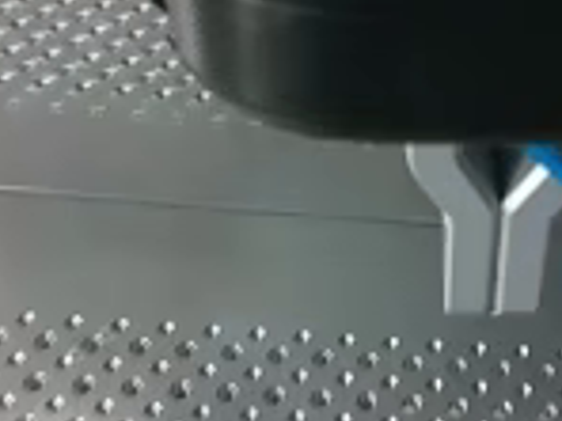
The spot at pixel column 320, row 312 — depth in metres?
Somewhere near 0.524 metres.

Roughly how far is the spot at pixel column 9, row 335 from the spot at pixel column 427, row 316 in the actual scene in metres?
Close to 0.183 metres.

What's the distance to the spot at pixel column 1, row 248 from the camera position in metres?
Depth: 0.541 metres.

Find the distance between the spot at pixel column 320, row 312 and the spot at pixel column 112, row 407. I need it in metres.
Straight line: 0.100 metres.

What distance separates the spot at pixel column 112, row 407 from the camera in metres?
Depth: 0.493 metres.

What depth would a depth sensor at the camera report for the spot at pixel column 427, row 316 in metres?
The depth is 0.524 metres.

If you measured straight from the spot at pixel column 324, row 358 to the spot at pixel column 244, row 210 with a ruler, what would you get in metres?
roughly 0.089 metres

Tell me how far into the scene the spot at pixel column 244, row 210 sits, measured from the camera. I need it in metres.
The spot at pixel column 244, row 210 sits about 0.559 metres away.

